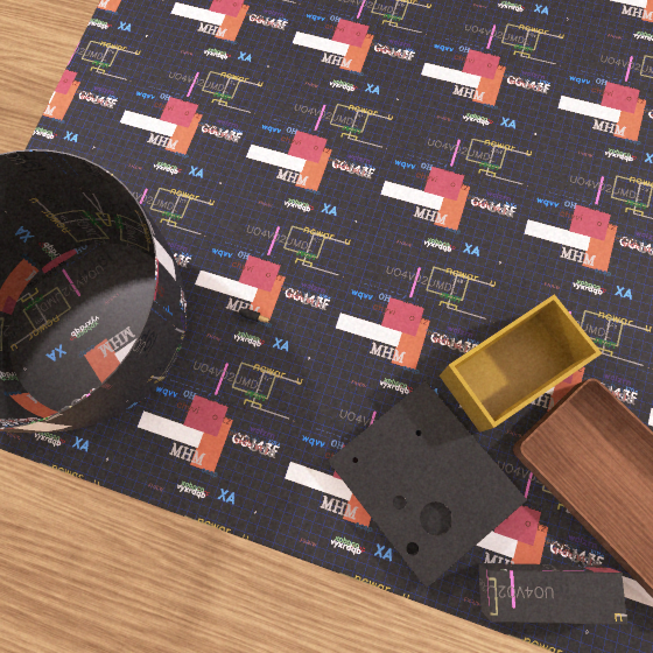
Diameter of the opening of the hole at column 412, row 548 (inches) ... 0.4
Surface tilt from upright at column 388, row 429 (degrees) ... 90
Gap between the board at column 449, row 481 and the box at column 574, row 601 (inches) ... 0.6
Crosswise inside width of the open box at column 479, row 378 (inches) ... 2.2
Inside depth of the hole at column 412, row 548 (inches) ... 0.4
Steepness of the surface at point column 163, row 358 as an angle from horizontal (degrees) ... 83
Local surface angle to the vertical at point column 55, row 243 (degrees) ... 20
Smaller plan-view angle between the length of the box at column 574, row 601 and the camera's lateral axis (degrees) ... 0
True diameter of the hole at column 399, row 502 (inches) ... 0.5
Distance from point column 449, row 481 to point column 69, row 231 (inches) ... 17.5
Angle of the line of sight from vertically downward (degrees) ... 15
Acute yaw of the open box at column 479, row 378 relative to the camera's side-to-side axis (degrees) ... 33
